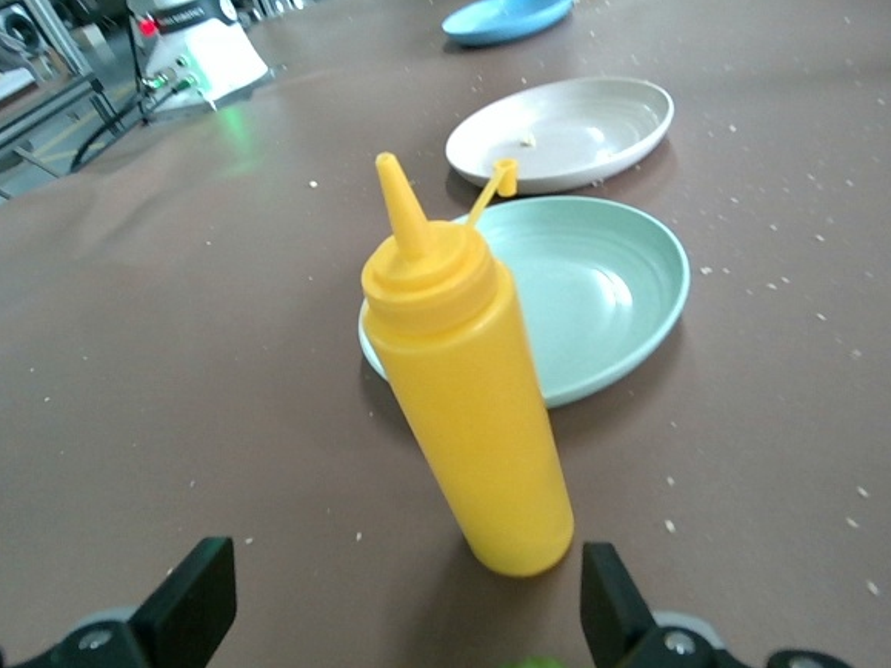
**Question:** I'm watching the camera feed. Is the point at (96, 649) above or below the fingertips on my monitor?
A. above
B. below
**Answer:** B

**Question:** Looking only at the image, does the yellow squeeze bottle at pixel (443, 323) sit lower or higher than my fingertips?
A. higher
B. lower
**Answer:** A

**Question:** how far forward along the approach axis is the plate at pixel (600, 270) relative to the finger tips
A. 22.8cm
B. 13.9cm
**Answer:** A

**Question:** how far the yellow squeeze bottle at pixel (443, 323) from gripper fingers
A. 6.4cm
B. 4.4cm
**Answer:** A

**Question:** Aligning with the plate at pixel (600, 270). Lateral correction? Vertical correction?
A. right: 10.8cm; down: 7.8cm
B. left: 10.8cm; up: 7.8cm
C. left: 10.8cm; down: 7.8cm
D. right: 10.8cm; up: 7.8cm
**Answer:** D

